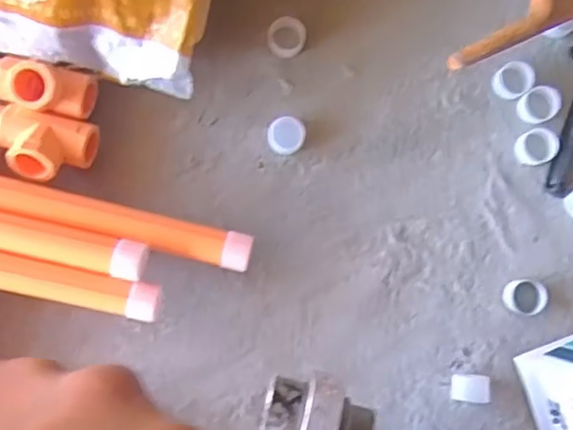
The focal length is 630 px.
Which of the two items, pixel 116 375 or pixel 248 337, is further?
pixel 248 337

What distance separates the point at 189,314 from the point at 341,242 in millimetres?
132

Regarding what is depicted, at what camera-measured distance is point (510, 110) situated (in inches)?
19.91

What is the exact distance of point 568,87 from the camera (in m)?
0.506

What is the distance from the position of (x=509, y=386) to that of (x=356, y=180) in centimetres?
20.4

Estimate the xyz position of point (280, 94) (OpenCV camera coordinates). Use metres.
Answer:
(-0.005, -0.098, 0.509)

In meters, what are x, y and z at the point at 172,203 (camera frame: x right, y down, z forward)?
(-0.091, -0.009, 0.503)

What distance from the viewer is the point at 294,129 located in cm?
49.2

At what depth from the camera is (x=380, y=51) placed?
51.2 cm

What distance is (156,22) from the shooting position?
0.439 metres

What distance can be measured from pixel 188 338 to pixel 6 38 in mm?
260

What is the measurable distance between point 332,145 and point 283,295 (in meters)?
0.127

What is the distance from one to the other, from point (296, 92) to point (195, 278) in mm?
169

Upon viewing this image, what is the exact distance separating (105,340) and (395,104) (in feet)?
0.969

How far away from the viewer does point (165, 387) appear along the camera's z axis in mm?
492

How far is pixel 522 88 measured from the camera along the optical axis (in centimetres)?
50.3

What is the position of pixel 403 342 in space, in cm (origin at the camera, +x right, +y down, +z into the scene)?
(9.3, 10.1, 49.7)

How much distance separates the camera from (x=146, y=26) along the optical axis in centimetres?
44.2

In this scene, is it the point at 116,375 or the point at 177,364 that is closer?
the point at 116,375

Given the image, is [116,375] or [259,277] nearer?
[116,375]

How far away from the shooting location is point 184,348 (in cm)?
49.4
